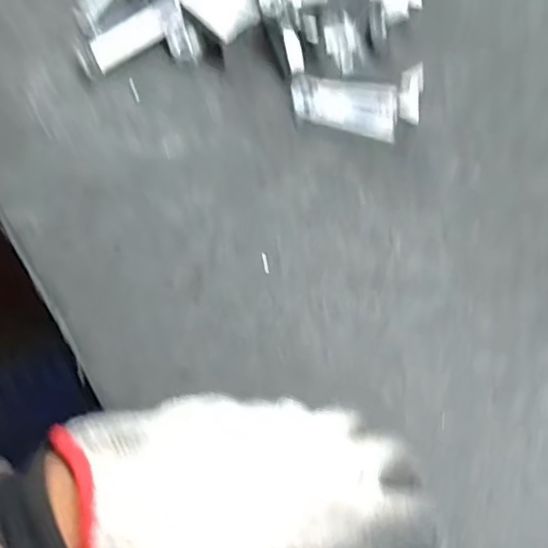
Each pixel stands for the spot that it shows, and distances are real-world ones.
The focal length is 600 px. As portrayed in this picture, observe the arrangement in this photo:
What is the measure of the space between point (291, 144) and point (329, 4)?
0.12 metres

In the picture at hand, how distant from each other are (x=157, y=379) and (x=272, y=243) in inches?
5.02

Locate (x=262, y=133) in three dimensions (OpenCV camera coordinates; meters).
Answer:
(-0.009, -0.106, 0.484)

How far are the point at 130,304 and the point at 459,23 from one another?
14.92 inches

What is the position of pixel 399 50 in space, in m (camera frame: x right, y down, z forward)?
(0.104, -0.184, 0.537)

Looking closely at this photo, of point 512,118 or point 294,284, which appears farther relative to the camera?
point 512,118

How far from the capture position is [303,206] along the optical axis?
0.45 metres

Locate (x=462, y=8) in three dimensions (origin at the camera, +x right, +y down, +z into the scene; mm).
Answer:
(164, -228, 567)

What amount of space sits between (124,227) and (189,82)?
0.15 meters

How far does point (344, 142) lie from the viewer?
484 millimetres

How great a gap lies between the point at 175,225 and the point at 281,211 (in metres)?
0.08

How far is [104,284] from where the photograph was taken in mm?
412

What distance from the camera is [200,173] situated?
1.521 feet

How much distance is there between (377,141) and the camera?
1.591 feet

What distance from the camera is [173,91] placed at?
1.678 ft

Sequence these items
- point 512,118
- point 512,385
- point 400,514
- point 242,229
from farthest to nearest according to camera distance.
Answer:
1. point 512,118
2. point 242,229
3. point 512,385
4. point 400,514

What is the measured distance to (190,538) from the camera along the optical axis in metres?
0.22

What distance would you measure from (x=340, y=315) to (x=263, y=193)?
0.367 ft

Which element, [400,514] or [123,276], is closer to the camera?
[400,514]

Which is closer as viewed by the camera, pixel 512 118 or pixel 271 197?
pixel 271 197

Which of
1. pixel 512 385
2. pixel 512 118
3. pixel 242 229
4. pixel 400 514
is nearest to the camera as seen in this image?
pixel 400 514

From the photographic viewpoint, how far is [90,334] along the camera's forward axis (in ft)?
1.28

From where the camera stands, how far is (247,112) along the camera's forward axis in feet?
1.62
